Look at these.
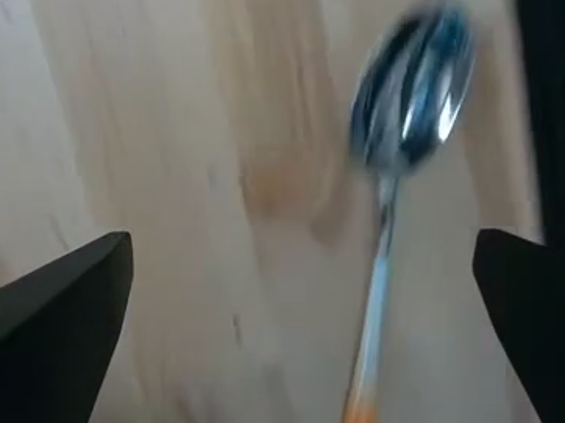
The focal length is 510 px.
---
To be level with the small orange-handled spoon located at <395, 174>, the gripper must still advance 2.1 in.
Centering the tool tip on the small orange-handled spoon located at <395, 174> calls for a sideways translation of 1.3 in right.
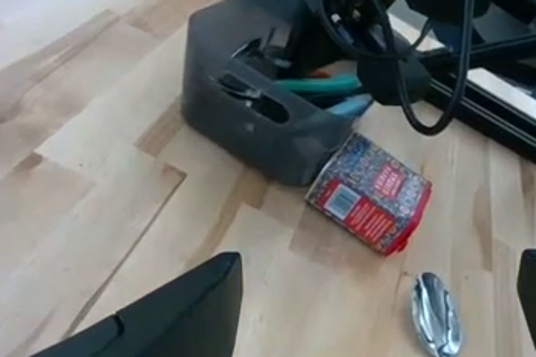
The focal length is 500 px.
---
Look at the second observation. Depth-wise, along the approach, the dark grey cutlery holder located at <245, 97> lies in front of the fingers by 9.7 in.
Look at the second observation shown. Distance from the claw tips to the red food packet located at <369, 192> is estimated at 10.1 in.
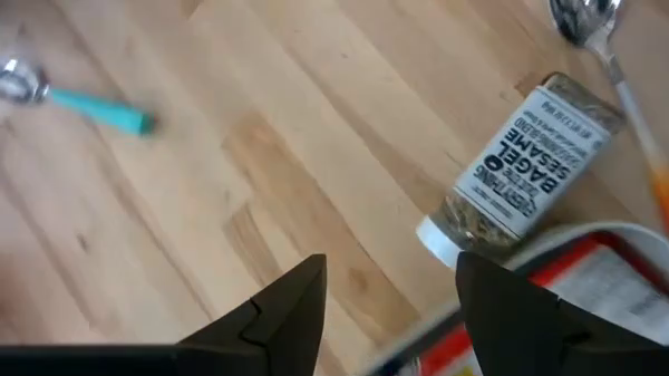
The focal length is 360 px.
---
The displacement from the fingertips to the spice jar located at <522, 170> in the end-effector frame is 2.7 in right, 0.4 in up and 2.9 in forward.
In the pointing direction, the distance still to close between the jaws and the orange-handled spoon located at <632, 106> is 4.1 in.
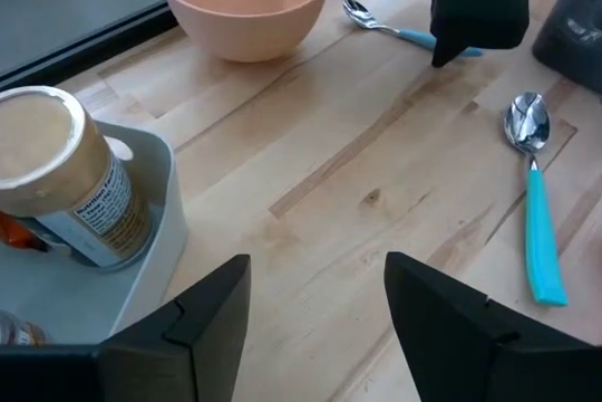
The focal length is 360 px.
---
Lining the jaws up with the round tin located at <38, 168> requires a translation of 4.5 in left and 0.7 in up.
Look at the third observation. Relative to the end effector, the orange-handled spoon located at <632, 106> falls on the right.
